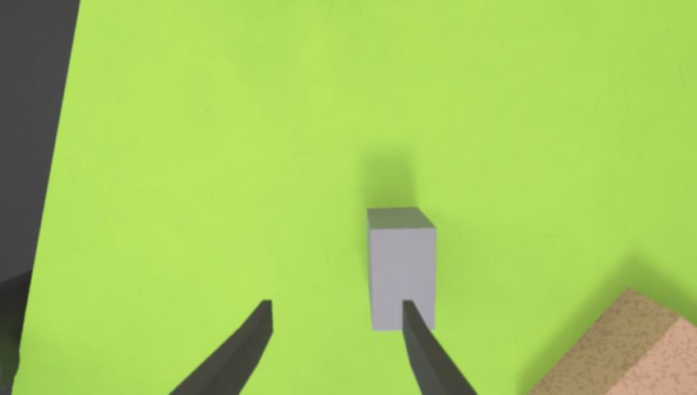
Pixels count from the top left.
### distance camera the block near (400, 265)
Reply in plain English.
The range from the camera to the block near (400, 265) is 22.4 centimeters.

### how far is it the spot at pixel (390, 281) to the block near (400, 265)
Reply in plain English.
The block near (400, 265) lies at a distance from the spot at pixel (390, 281) of about 1.3 centimeters.

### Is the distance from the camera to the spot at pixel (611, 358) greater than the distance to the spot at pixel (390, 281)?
yes

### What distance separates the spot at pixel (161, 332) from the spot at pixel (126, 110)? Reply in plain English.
The vector from the spot at pixel (161, 332) to the spot at pixel (126, 110) has a length of 18.9 centimeters.

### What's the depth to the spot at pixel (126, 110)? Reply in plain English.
The spot at pixel (126, 110) lies at roughly 27.5 centimeters from the camera.

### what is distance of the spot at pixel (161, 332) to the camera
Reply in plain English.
The spot at pixel (161, 332) appears at a camera distance of 30.7 centimeters.

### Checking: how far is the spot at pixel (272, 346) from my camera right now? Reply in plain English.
From where the picture was taken, the spot at pixel (272, 346) is about 30.8 centimeters away.

